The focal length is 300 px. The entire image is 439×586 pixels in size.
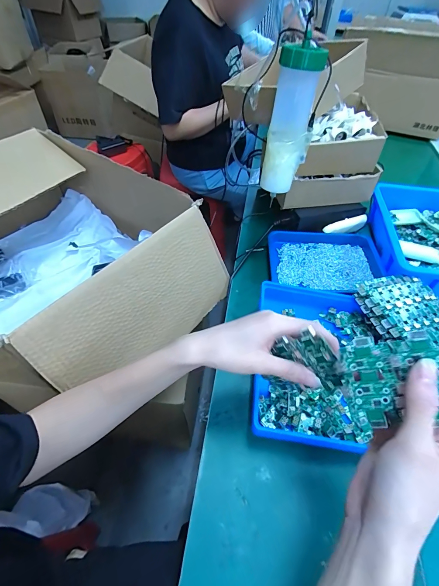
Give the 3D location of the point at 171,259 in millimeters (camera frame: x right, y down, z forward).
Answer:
(-79, -55, 481)

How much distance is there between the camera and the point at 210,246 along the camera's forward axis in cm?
53.8

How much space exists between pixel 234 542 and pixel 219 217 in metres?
1.36

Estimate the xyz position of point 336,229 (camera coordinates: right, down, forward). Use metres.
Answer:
(0.249, -0.136, 0.630)

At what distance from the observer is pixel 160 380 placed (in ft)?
1.03

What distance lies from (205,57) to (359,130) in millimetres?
781

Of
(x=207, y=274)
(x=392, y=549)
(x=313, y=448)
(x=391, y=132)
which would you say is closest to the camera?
(x=392, y=549)

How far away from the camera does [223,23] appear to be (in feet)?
3.13

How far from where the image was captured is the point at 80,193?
2.449 feet

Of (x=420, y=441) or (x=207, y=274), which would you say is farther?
(x=207, y=274)

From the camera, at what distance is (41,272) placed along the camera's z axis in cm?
70.1

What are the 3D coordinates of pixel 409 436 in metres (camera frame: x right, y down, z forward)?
(0.124, 0.094, 0.194)

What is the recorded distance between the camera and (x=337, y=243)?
0.64 meters

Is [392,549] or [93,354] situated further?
[93,354]

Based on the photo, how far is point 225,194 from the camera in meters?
1.23

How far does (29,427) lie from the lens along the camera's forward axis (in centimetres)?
32.0

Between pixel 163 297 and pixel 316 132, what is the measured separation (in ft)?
1.45

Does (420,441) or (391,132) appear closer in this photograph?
(420,441)

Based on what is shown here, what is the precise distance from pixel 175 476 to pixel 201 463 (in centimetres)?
72.7

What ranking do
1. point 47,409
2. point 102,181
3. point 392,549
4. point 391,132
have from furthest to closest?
point 391,132 > point 102,181 > point 47,409 > point 392,549

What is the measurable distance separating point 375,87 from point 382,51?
0.09m

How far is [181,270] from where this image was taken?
1.636 ft

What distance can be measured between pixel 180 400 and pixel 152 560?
300mm
